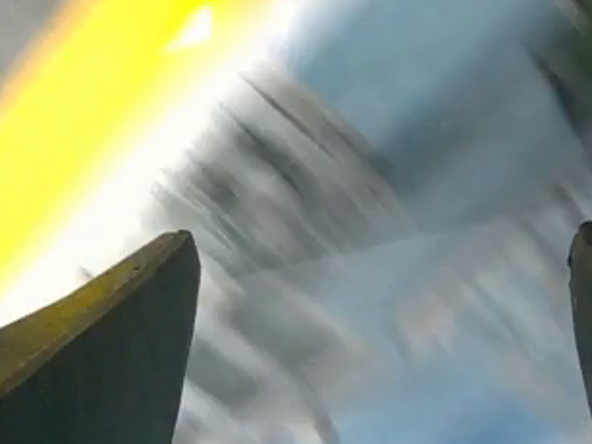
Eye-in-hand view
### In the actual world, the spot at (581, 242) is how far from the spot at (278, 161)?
6.8 cm.

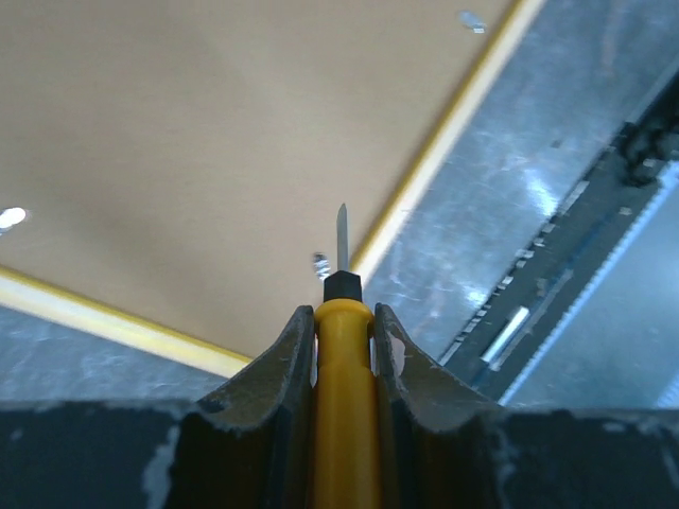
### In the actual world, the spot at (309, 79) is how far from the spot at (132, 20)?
10.2 cm.

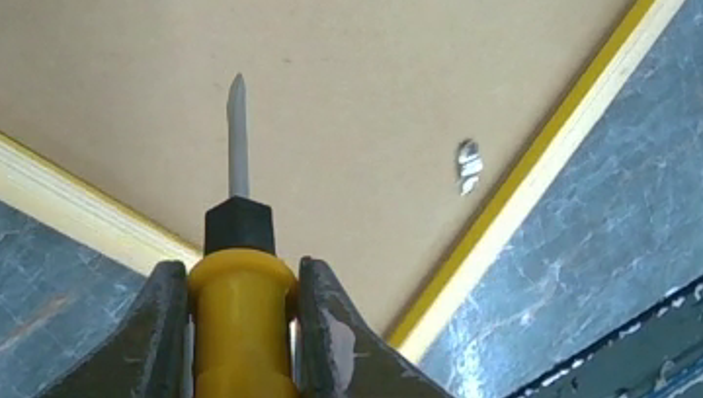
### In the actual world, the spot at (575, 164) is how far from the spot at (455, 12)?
11.6 cm.

